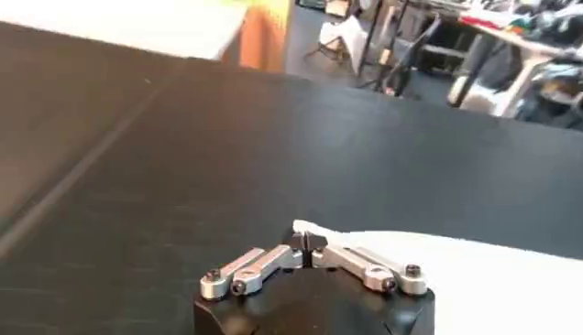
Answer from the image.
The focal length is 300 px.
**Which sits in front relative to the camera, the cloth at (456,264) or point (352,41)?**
cloth at (456,264)

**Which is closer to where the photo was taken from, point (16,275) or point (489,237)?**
point (16,275)

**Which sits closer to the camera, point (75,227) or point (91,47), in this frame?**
point (75,227)

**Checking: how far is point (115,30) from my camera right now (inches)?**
21.0

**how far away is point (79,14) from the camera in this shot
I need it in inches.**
22.9

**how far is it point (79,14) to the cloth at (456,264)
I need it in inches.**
29.2

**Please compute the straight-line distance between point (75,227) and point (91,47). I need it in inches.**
14.7

